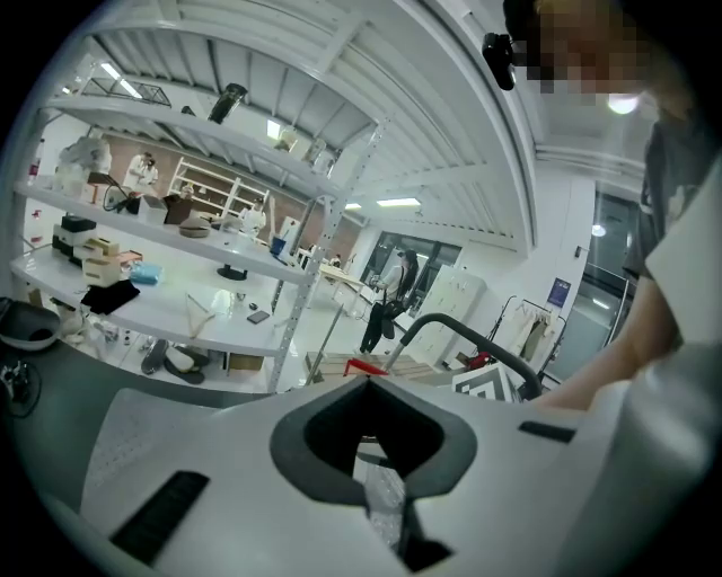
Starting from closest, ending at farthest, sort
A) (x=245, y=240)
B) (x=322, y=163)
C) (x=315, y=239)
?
(x=322, y=163)
(x=245, y=240)
(x=315, y=239)

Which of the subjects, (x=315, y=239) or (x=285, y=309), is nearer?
(x=285, y=309)

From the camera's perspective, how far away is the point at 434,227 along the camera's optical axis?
4220mm

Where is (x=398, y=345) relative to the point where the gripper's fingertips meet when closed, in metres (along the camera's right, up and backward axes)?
(0.130, -0.171, -0.577)

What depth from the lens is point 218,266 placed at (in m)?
2.685

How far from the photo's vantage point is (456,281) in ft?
10.120

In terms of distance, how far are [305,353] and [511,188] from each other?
295.0 cm

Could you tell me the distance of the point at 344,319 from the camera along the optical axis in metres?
3.339

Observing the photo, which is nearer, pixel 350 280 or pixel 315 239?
pixel 350 280

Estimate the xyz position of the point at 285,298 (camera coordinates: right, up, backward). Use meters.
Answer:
(-1.468, -0.117, -2.973)

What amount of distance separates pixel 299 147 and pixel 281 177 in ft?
10.436

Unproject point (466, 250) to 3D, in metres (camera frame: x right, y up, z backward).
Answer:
(2.276, 0.931, -3.482)

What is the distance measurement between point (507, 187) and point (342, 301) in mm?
3938

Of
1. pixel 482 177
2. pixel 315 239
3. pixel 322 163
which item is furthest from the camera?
pixel 315 239

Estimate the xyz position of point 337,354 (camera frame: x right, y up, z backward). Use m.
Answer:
(-0.331, -0.749, -1.949)

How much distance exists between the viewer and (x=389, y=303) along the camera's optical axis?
1909 mm

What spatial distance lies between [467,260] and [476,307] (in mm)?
1062

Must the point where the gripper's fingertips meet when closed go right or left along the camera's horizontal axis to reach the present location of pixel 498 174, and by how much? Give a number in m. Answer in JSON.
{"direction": "right", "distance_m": 1.352}

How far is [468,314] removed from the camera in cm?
293.7

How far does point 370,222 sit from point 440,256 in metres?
2.546

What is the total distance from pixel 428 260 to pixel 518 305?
102.33 inches

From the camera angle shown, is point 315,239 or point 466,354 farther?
point 315,239

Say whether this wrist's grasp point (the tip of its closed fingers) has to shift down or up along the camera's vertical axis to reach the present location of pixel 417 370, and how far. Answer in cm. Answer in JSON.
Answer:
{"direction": "down", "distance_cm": 108.3}

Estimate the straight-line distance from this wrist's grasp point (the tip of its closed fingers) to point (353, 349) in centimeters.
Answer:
237.9

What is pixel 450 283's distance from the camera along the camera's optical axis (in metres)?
3.162

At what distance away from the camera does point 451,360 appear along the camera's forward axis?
10.375 ft

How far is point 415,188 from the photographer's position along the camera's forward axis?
9.657 ft
